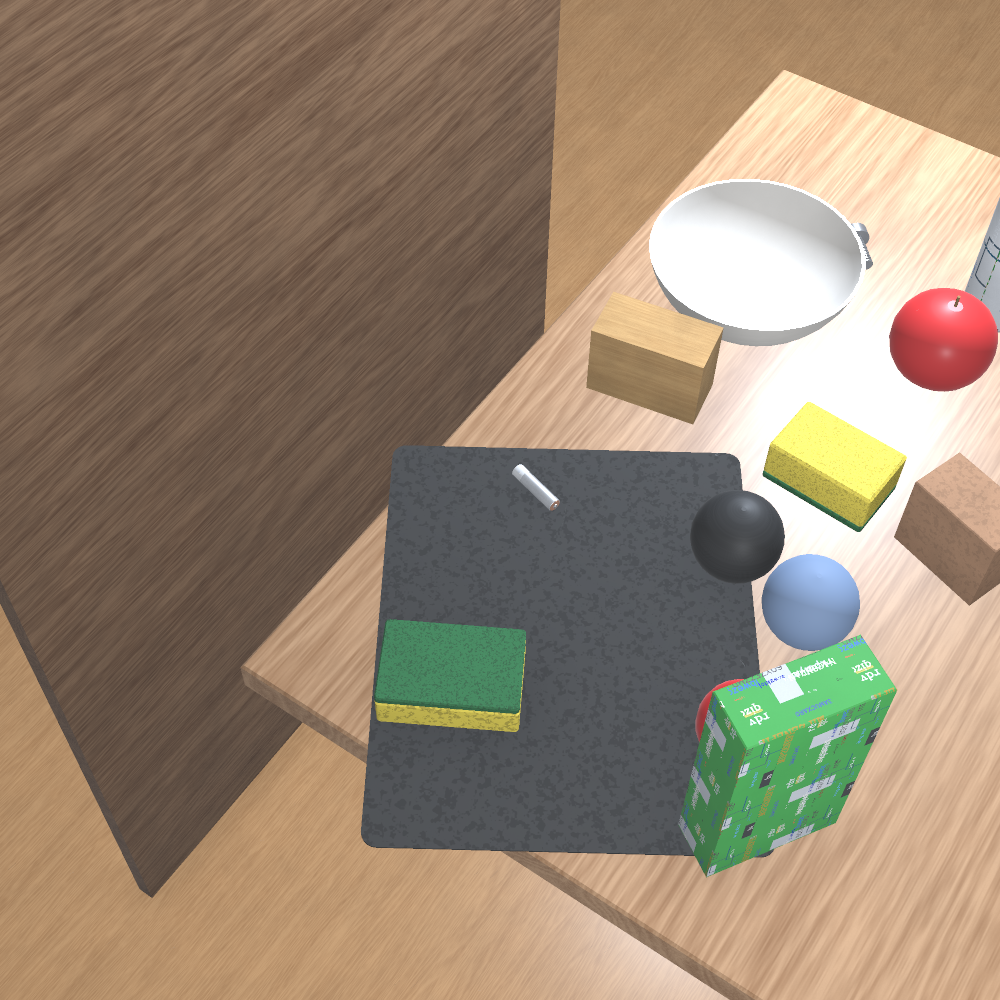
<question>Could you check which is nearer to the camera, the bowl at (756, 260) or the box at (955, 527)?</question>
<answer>box</answer>
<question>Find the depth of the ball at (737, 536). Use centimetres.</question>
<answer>101.5</answer>
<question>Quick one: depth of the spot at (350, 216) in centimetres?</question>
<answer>138.4</answer>
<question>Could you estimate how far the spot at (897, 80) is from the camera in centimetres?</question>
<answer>265.6</answer>
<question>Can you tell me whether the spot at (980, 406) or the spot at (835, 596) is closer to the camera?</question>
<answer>spot at (835, 596)</answer>
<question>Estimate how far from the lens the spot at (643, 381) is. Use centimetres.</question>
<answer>114.1</answer>
